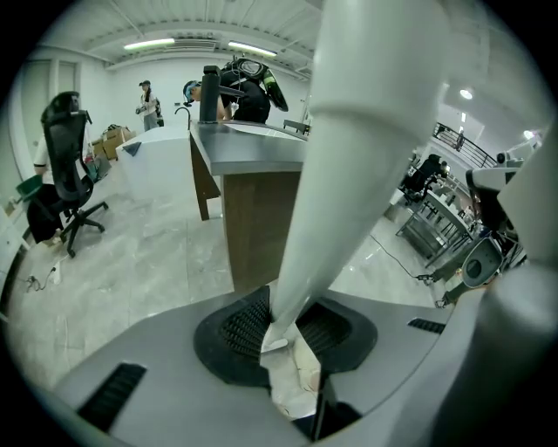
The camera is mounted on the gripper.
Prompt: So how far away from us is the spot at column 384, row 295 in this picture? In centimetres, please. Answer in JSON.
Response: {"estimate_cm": 87.6}

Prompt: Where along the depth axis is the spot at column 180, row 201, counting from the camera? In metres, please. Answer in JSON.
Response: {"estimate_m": 1.104}

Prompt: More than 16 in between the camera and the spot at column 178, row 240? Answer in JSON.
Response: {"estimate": true}

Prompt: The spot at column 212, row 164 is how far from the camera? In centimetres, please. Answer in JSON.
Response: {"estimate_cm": 9.4}

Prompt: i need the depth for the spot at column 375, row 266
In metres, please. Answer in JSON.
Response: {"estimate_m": 1.088}

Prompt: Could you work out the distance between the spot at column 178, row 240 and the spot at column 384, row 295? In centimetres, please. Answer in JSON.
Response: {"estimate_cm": 171.1}

